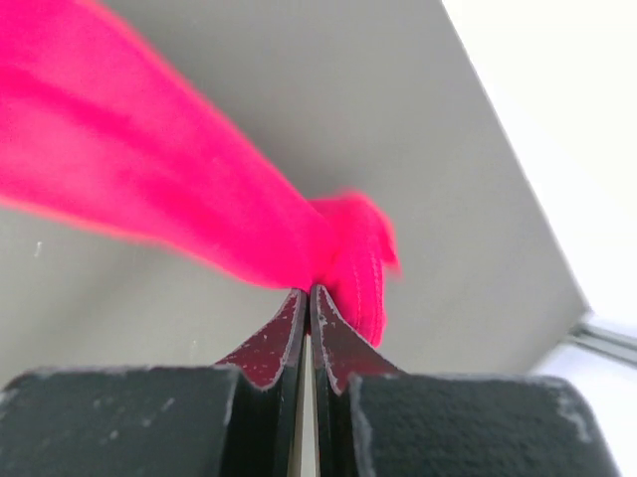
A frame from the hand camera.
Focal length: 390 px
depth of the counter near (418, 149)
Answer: 46.5 cm
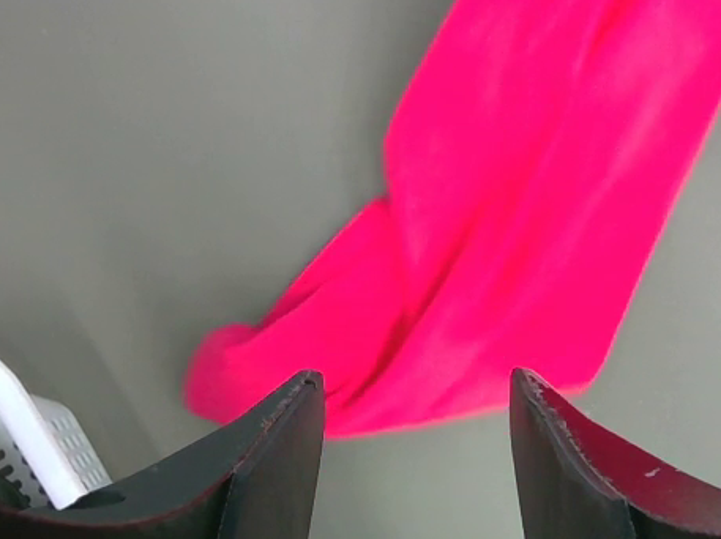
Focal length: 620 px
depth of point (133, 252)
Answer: 36.0 cm
